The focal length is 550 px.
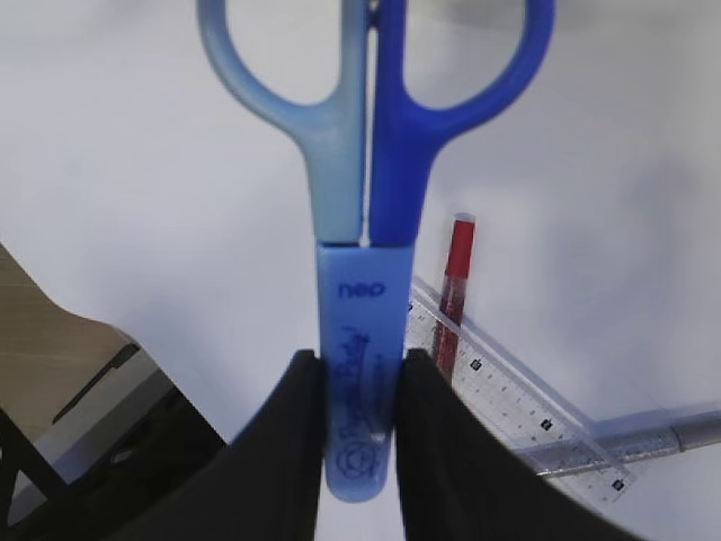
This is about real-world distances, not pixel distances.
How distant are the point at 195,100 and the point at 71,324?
3.191 feet

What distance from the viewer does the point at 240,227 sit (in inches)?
13.45

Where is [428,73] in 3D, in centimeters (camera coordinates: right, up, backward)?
(3.8, 10.3, -32.4)

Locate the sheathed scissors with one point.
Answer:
(366, 225)

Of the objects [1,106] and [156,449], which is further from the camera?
[156,449]

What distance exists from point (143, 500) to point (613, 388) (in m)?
0.49

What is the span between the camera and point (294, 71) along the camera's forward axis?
334mm

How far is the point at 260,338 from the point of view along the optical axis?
13.48 inches

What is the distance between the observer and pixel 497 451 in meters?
0.08

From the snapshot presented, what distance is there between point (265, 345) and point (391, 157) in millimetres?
271

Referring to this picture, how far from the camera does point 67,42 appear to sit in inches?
13.85

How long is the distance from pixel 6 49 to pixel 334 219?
36.7 cm

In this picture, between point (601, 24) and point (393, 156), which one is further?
point (601, 24)

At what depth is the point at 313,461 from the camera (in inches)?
3.73

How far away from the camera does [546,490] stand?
7.0 cm

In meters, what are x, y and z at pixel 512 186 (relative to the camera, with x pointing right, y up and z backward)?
(0.086, 0.037, -0.321)

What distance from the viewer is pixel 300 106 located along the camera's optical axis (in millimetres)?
89

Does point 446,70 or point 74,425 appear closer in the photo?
point 446,70
